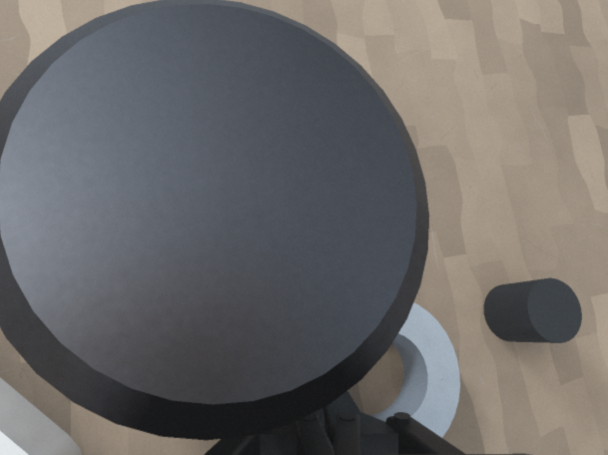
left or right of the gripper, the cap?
right
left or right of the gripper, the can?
left
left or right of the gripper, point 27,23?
left
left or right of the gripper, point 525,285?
right
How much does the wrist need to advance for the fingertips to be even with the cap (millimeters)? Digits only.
24
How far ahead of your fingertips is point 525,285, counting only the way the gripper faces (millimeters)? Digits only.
32
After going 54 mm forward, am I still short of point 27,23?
no
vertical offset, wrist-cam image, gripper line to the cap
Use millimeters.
up: 32
